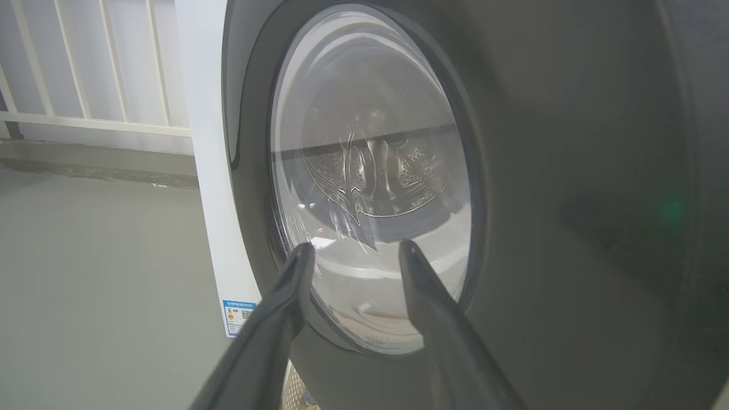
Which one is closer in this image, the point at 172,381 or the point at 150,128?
the point at 172,381

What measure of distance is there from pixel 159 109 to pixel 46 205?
0.533m

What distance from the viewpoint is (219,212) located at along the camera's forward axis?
18.10 inches

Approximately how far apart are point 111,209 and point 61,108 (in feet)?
1.673

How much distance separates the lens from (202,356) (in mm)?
577

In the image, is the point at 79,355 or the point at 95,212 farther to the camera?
the point at 95,212

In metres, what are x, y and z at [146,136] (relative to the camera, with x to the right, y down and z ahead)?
(-0.960, -0.264, 1.225)

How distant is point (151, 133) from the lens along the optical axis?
3.874 ft

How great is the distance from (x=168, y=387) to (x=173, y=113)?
1.015m

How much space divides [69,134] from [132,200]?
0.502 meters

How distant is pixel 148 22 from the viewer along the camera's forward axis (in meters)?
0.971

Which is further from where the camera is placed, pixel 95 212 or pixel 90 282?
pixel 95 212

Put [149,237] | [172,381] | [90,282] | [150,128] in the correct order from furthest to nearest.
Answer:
[150,128], [149,237], [90,282], [172,381]

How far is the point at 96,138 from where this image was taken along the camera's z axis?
47.72 inches

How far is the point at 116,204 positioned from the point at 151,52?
59.0 centimetres

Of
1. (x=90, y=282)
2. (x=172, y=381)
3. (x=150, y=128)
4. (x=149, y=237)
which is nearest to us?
(x=172, y=381)

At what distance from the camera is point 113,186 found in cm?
117.1

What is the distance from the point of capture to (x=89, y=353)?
0.546 metres

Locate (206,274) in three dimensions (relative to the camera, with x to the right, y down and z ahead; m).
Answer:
(-0.438, 0.220, 0.783)

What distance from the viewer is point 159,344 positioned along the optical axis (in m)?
0.587

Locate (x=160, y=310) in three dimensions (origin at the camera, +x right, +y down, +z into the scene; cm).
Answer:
(-48.7, 27.5, 66.5)

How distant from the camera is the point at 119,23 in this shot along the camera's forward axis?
0.965 meters

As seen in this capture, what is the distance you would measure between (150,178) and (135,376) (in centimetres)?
93.7
